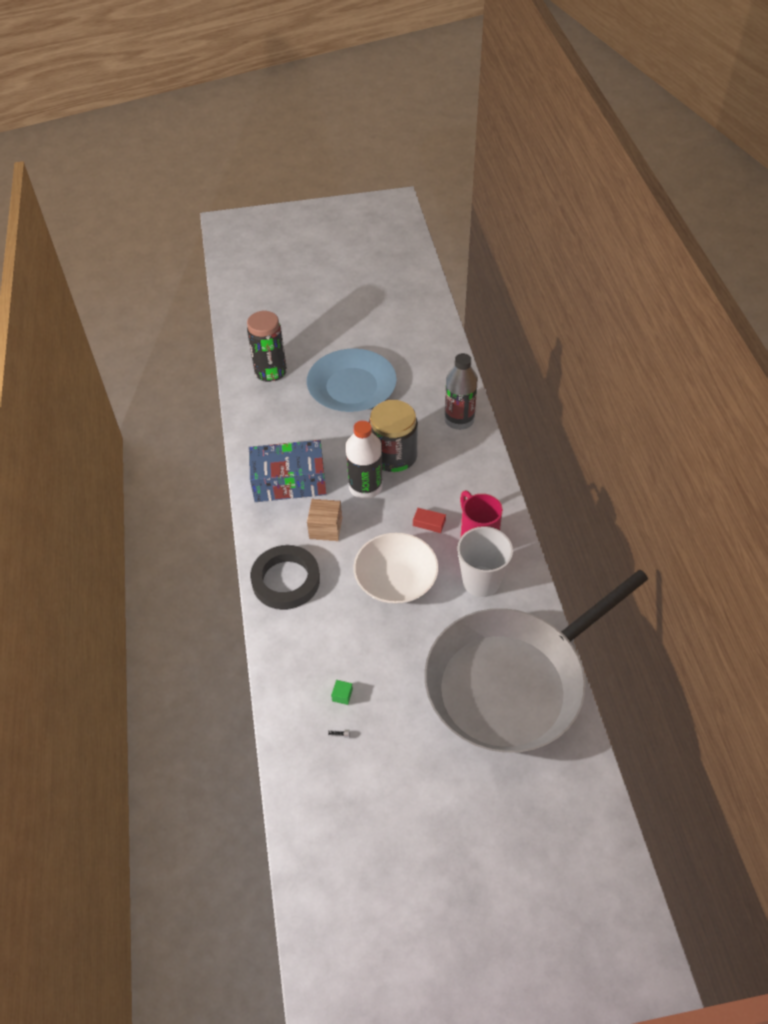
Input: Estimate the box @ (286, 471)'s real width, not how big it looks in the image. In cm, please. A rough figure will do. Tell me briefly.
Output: The estimated width of the box @ (286, 471) is 13 cm.
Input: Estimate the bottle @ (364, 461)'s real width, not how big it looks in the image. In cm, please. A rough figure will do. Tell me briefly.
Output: The estimated width of the bottle @ (364, 461) is 6 cm.
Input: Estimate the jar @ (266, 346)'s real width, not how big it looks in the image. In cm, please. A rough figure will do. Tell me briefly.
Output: The estimated width of the jar @ (266, 346) is 6 cm.
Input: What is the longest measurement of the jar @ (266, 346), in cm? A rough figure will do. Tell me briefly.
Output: The estimated length of the jar @ (266, 346) is 14 cm.
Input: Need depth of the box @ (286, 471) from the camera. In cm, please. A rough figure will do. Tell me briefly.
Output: The range from the camera to the box @ (286, 471) is 162 cm.
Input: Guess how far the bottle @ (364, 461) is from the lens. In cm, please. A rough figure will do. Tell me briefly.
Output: From the viewpoint of this photo, the bottle @ (364, 461) is 158 cm away.
